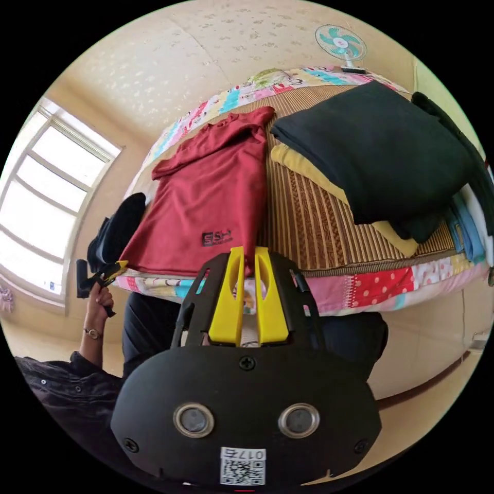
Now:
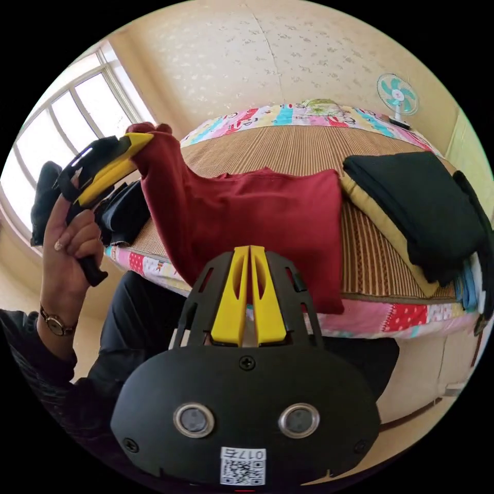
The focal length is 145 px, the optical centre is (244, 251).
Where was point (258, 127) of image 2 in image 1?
[205, 122]
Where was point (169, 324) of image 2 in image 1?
[172, 327]
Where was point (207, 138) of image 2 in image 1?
[166, 148]
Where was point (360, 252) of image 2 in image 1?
[301, 223]
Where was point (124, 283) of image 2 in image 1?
[129, 304]
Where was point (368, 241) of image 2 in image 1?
[312, 206]
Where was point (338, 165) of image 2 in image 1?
hidden
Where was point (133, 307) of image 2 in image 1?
[139, 322]
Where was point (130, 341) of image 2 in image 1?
[143, 349]
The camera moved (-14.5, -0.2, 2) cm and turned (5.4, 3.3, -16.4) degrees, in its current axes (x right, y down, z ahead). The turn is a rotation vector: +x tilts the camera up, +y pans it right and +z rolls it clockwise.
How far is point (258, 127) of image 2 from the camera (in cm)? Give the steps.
Same point in image 1: (205, 122)
Lens distortion: too large to triangulate
Depth ≈ 77.4 cm
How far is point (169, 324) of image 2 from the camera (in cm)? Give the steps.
Same point in image 1: (172, 327)
Lens distortion: too large to triangulate
Depth ≈ 45.9 cm
